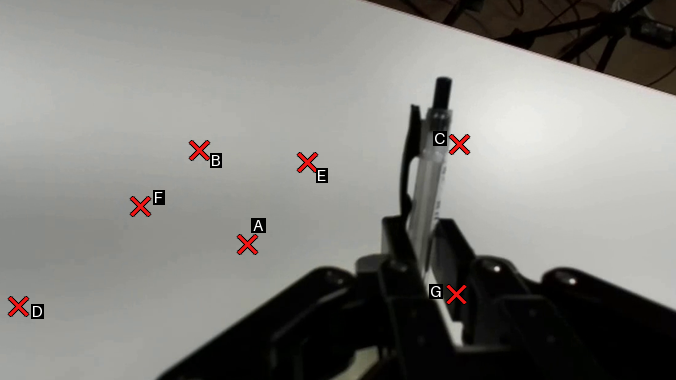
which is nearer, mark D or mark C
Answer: mark D
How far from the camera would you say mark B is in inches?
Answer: approx. 13.6 inches
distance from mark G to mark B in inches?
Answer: approx. 10.2 inches
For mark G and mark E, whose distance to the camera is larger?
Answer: mark E
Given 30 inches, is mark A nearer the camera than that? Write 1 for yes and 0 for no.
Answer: 1
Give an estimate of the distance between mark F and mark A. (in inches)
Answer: approx. 3.2 inches
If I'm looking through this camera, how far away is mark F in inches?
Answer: approx. 12.9 inches
